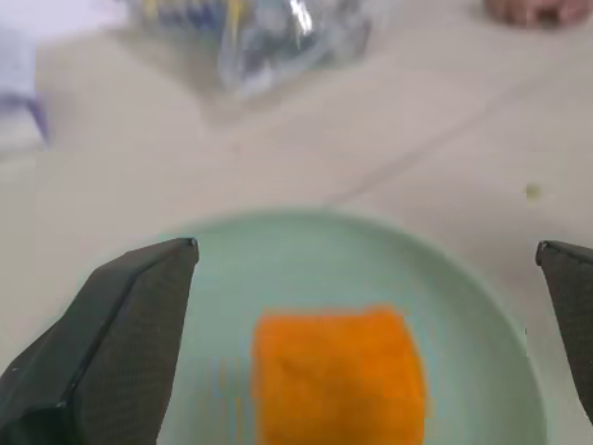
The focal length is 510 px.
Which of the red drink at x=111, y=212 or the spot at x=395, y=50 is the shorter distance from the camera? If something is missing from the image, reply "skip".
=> skip
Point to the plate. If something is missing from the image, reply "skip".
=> x=476, y=330
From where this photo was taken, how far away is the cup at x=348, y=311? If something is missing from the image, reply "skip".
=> skip
